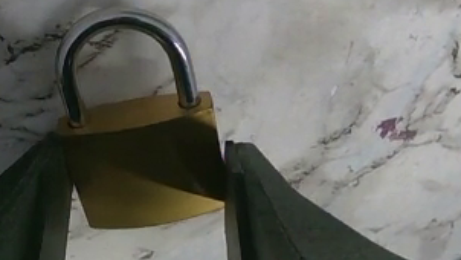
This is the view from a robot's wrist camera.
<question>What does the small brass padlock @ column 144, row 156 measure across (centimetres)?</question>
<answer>Close to 3.7 centimetres.</answer>
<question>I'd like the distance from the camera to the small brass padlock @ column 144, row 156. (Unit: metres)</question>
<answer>Roughly 0.142 metres from the viewpoint.</answer>
